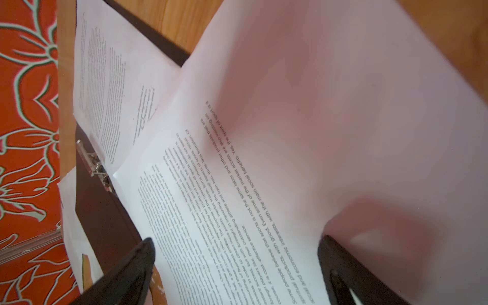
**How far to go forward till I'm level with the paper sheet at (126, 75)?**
Approx. 5.9 inches

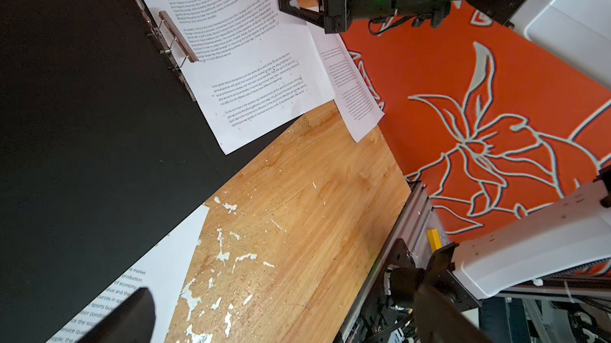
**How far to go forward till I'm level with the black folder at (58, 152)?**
Approx. 6.3 inches

